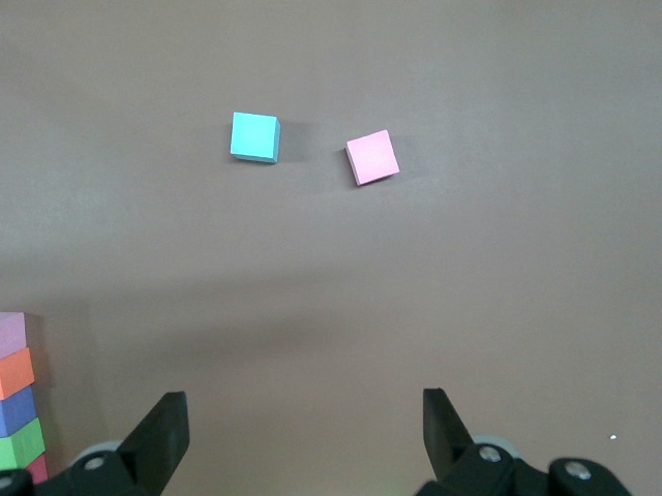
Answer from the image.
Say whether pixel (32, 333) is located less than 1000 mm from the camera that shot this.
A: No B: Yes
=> B
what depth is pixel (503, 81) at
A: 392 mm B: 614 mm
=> B
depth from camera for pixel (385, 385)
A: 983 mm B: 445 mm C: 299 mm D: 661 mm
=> D
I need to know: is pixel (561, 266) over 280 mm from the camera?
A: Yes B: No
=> A
